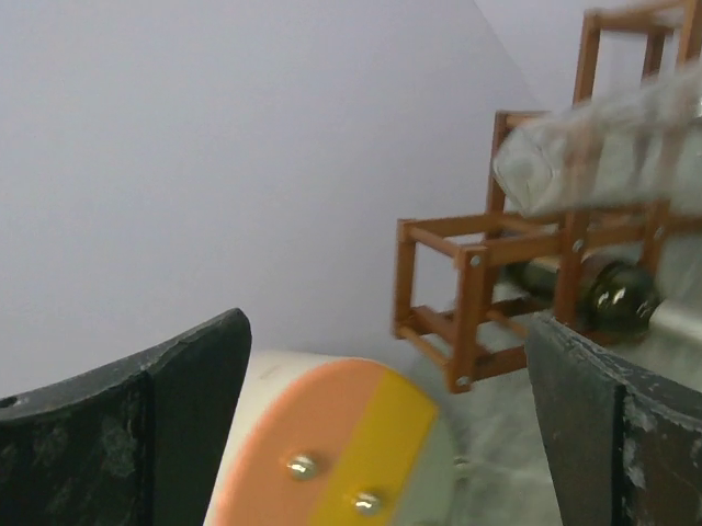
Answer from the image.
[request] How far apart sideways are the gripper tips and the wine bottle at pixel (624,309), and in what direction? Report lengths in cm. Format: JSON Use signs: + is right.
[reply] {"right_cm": 19.7}
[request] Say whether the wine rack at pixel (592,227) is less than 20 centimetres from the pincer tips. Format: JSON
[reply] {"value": false}
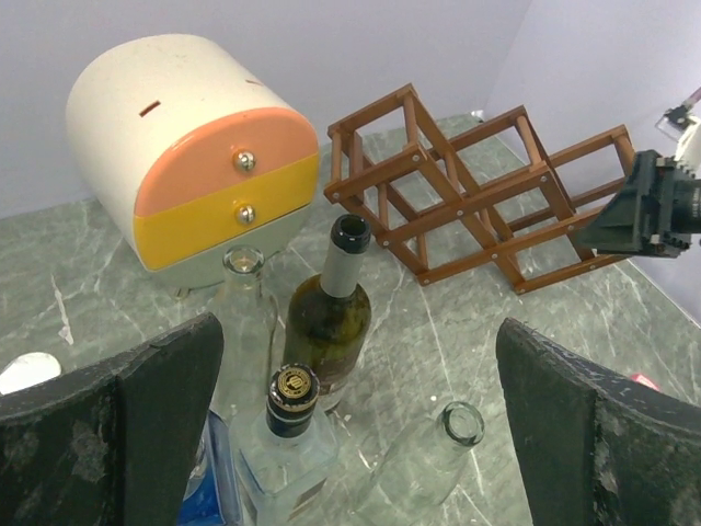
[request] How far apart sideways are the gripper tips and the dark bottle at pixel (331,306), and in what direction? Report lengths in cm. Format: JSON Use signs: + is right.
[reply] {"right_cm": -3.2}
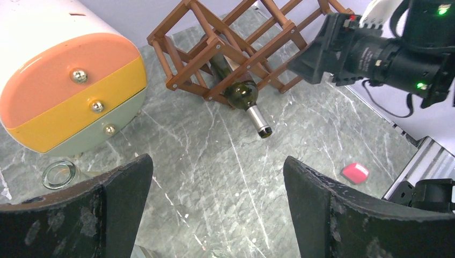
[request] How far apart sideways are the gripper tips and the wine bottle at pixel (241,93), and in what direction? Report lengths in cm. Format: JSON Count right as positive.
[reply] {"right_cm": 3.4}
